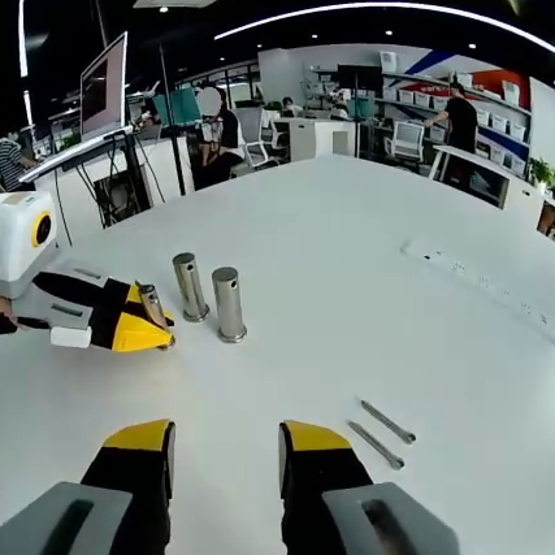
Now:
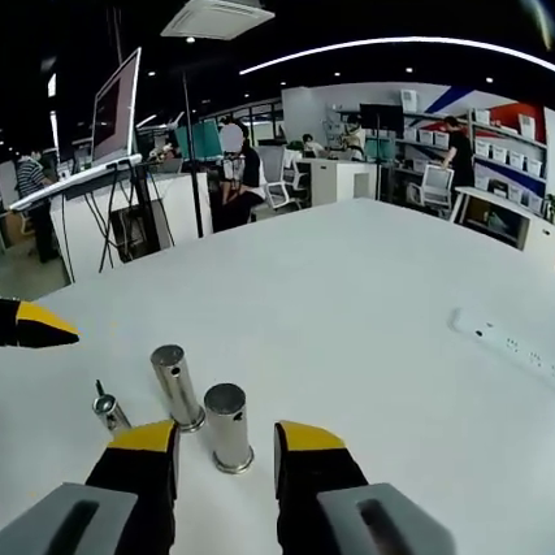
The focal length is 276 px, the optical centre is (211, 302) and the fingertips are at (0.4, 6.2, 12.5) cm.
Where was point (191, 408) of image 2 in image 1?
[200, 304]
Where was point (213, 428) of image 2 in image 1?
[217, 308]
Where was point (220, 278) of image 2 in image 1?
[209, 224]
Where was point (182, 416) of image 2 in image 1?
[194, 310]
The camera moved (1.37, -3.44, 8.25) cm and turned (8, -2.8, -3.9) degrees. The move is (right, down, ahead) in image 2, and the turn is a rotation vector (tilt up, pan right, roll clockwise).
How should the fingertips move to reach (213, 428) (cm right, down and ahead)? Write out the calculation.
Same point in image 1: (217, 308)
Lens distortion: too large to triangulate
Estimated depth ≈ 12.3 cm
Right of the camera ≈ 0.1 cm
Down from the camera ≈ 6.1 cm
Offset = (right, down, depth) - fingertips = (0.1, 6.1, 12.3) - (0.4, 6.2, 12.5) = (-0.3, -0.1, -0.2) cm
Would closing now pinch that exact spot? yes
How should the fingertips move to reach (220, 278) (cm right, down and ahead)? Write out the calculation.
Same point in image 1: (209, 224)
Lens distortion: too large to triangulate
Estimated depth ≈ 36.9 cm
Right of the camera = (x - centre x) * depth / focal length = (220 - 211) * 36.9 / 276 = 1.2 cm
Down from the camera = (y - centre y) * depth / focal length = (278 - 302) * 36.9 / 276 = -3.2 cm
Offset = (right, down, depth) - fingertips = (1.2, -3.2, 36.9) - (0.4, 6.2, 12.5) = (0.8, -9.4, 24.4) cm
Would closing now pinch that exact spot? no
